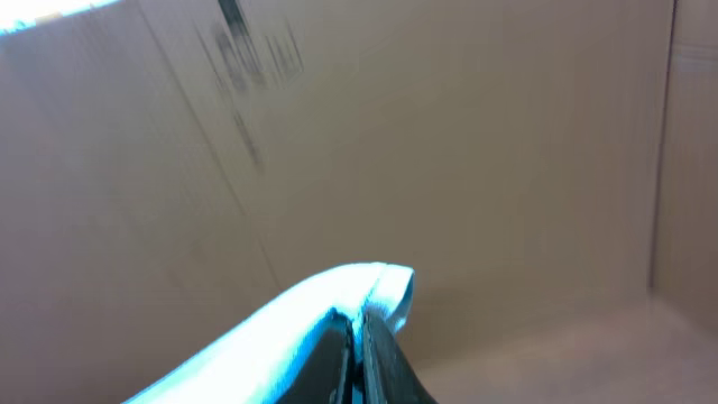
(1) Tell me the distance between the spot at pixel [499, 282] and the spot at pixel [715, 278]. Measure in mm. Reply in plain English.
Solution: The vector from the spot at pixel [499, 282] to the spot at pixel [715, 278] has a length of 315mm.
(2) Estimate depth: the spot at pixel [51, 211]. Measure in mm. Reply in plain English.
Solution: The spot at pixel [51, 211] sits 469mm from the camera.
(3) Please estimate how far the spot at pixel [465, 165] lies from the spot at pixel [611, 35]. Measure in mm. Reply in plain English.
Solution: The spot at pixel [611, 35] lies at a distance from the spot at pixel [465, 165] of about 254mm.
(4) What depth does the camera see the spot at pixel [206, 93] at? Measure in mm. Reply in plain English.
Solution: In camera coordinates, the spot at pixel [206, 93] has a depth of 453mm.
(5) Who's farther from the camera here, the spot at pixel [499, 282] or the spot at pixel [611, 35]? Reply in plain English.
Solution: Between the spot at pixel [499, 282] and the spot at pixel [611, 35], the one lying at greater depth is the spot at pixel [499, 282].
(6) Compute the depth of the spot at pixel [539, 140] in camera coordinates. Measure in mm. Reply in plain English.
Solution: The depth of the spot at pixel [539, 140] is 538mm.
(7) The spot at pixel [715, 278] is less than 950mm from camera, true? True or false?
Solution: True
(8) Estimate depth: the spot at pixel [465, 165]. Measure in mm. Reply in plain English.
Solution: The picture puts the spot at pixel [465, 165] at a depth of 543mm.
